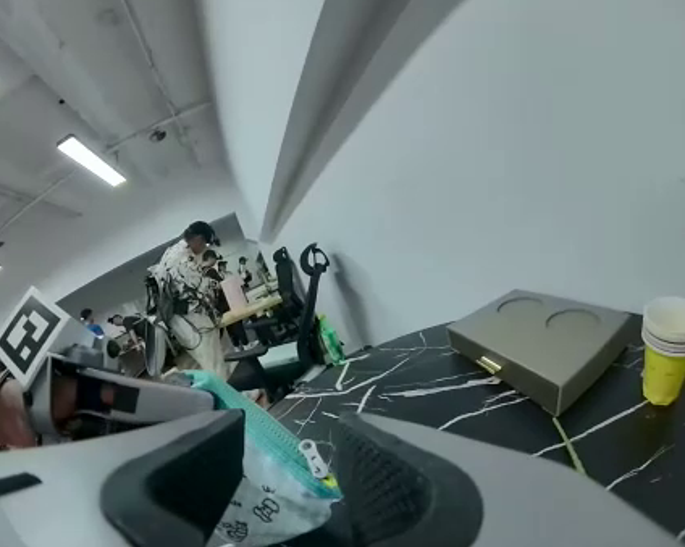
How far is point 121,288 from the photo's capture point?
3157 mm

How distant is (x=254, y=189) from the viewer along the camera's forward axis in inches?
84.00

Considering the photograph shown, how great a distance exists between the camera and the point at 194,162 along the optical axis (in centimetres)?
325.8

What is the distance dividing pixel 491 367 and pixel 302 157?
1.298 meters

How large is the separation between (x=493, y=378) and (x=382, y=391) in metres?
0.180

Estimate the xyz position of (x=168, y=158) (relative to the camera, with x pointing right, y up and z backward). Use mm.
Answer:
(-2450, 1770, -2860)

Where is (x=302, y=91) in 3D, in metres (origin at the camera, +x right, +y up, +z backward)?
(-0.104, 0.596, -0.696)

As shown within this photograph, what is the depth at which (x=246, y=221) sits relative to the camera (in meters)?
3.664

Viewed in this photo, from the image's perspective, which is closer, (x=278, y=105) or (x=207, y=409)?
(x=207, y=409)

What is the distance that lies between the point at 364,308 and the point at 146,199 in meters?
3.881

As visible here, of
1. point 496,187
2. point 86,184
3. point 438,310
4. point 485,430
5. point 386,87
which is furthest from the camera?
point 86,184

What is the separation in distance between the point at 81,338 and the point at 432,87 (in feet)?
2.362

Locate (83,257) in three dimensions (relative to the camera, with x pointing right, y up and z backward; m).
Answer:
(-4.154, 0.384, -2.616)

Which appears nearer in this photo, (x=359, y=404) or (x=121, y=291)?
(x=359, y=404)

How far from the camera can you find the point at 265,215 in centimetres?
223.0

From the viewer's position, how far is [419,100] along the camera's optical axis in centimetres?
53.2

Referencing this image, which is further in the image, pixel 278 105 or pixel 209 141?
pixel 209 141

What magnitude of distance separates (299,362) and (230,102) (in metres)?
1.909

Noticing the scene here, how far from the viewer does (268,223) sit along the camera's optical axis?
2.571m

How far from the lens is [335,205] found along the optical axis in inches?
47.34

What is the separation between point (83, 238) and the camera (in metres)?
2.611

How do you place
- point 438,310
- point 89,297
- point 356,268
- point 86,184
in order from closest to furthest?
1. point 438,310
2. point 356,268
3. point 86,184
4. point 89,297

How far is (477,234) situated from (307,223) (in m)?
1.296
